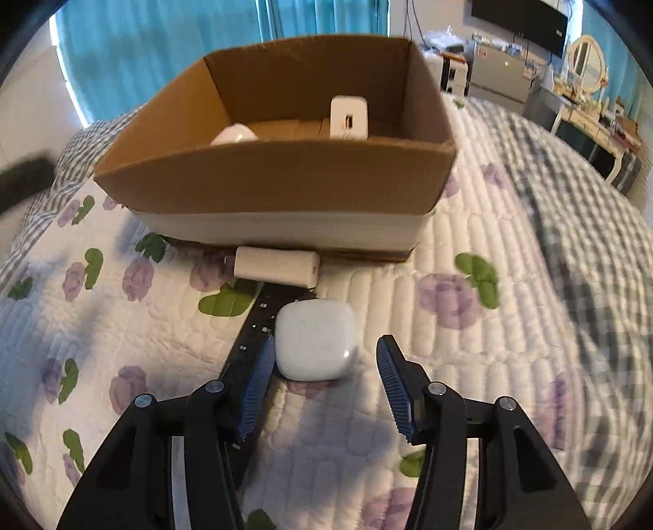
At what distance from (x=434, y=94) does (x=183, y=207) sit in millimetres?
161

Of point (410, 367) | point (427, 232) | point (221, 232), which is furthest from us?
point (427, 232)

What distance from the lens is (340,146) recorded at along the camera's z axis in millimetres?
88

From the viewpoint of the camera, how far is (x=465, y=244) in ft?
0.563

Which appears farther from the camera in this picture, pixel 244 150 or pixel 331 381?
pixel 331 381

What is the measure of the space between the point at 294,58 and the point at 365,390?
0.290m

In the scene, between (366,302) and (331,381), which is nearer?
(331,381)

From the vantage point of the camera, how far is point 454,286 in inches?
6.05

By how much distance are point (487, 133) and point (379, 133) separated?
0.501 feet

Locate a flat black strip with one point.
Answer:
(253,330)

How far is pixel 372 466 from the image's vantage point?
0.344 ft

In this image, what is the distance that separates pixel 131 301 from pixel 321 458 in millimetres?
207

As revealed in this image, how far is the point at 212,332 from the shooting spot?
17.0 cm

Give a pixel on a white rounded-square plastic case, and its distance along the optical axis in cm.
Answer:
[314, 344], 12.2 cm

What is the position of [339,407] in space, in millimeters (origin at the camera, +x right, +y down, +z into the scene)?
(8, 76, 130)

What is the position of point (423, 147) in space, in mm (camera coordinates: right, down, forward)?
(37, -48, 82)

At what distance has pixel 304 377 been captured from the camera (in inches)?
4.77

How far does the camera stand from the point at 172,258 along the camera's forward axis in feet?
0.653

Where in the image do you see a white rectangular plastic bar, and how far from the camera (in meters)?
(278, 264), 0.157 meters

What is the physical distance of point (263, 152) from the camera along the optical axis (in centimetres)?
9.3

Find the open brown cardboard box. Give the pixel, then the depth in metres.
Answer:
[278, 179], 0.108 metres
